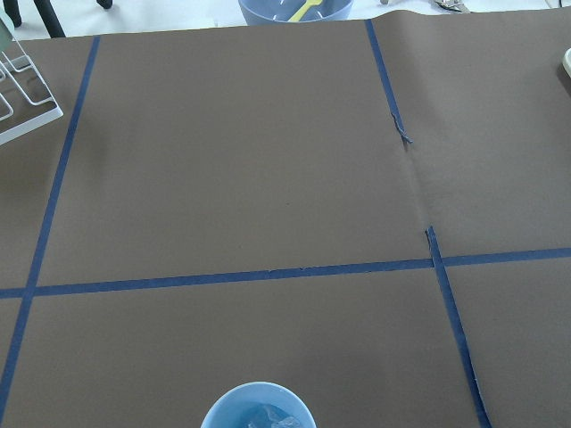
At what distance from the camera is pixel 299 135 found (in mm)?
500

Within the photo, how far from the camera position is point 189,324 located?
1.258ft

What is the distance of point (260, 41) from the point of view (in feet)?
1.949

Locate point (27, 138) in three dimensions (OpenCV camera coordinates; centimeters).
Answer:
(-31.6, -9.5, 50.6)

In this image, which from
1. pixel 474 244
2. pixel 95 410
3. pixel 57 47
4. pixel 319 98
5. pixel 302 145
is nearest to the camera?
pixel 95 410

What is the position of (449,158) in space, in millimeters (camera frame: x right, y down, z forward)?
(188, -67, 478)

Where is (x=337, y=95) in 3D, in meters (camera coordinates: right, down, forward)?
(0.067, -0.155, 0.534)

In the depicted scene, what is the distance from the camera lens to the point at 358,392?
0.350 metres

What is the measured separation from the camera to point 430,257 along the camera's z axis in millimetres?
414

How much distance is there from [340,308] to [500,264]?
0.167 metres

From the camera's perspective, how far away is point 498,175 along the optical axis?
46.5 centimetres

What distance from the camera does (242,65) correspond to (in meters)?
0.568

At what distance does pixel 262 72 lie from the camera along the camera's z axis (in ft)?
1.836

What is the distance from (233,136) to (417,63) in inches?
10.77

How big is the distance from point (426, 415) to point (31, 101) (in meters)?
0.568

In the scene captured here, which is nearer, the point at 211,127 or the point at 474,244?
the point at 474,244

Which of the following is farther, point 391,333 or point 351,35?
point 351,35

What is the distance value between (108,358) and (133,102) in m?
0.321

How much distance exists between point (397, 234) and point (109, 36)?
50.0 cm

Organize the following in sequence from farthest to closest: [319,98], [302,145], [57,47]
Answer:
[57,47] > [319,98] > [302,145]

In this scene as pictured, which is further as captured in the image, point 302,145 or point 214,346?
point 302,145

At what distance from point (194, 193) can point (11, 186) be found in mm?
210

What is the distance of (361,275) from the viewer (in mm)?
405
